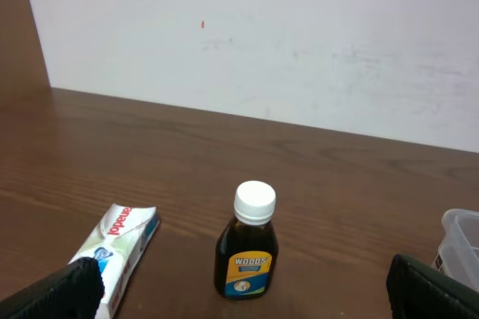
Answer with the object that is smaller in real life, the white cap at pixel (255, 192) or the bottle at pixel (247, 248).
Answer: the white cap
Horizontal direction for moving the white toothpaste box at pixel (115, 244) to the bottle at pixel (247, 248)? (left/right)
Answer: right
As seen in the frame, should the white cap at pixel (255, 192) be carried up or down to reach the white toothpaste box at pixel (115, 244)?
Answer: down
